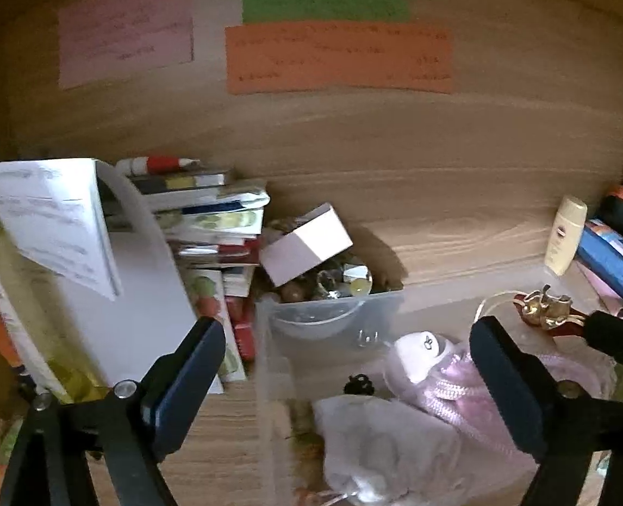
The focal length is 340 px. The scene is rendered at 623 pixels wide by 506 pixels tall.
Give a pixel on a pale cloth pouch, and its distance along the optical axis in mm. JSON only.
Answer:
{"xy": [386, 443], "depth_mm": 157}

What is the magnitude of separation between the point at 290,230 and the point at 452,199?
0.607 ft

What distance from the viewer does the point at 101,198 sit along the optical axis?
0.510ft

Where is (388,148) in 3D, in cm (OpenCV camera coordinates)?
(7.2, -9.9, 29.9)

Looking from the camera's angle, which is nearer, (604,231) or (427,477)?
(427,477)

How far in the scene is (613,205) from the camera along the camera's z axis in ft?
0.977

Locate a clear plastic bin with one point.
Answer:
[266,394]

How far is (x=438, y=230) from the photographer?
13.80 inches

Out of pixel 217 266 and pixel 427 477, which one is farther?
pixel 217 266

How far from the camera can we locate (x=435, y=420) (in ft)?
0.525

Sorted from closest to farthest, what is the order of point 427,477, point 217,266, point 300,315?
1. point 427,477
2. point 217,266
3. point 300,315

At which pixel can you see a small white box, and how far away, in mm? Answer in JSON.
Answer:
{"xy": [304, 244], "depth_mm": 262}

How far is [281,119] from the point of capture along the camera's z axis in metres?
0.279

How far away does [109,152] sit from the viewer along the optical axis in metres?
0.272

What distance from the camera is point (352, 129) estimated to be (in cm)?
28.8

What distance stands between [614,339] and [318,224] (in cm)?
21.2

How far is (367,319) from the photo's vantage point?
25.8 centimetres

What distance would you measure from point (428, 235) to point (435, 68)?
178 mm

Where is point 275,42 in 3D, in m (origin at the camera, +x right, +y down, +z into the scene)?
(-0.035, -0.176, 0.241)

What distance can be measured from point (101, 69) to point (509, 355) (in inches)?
13.95
